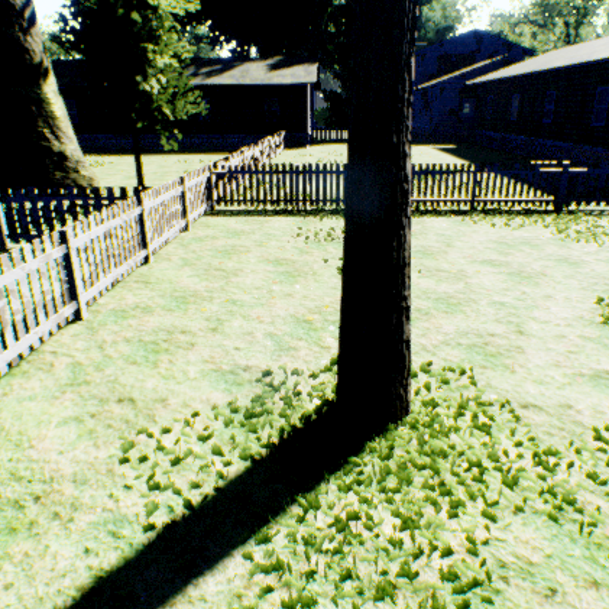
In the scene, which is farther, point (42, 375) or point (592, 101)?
point (592, 101)

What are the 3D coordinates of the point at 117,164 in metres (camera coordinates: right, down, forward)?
(-10.24, -7.80, 25.15)

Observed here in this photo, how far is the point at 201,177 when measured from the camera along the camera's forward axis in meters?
12.2

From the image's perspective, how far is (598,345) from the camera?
565cm

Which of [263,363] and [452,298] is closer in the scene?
[263,363]

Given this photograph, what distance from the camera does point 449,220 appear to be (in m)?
11.8

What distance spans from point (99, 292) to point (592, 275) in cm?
815

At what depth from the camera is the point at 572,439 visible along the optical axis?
4.13 m

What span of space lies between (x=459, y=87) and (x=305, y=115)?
14517 mm

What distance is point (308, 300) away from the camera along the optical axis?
7111 mm

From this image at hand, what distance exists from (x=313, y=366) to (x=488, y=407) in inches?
74.2

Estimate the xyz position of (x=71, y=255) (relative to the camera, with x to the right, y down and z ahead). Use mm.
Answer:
(-3097, -681, 6219)

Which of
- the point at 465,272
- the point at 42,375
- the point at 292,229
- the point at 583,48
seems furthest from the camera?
the point at 583,48

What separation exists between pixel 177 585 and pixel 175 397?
6.74ft

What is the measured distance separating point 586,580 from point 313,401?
2442mm

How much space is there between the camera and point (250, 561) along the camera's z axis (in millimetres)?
3165

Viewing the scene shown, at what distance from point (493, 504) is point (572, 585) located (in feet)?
2.14

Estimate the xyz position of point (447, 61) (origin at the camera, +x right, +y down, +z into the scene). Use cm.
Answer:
(1473, -2506, 4515)

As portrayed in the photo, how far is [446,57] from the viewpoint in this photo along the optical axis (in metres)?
45.0

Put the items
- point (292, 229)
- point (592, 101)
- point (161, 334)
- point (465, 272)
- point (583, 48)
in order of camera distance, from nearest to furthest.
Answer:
1. point (161, 334)
2. point (465, 272)
3. point (292, 229)
4. point (592, 101)
5. point (583, 48)

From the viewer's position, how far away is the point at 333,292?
7364mm

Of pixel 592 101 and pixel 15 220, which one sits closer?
pixel 15 220

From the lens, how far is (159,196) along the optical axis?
943cm
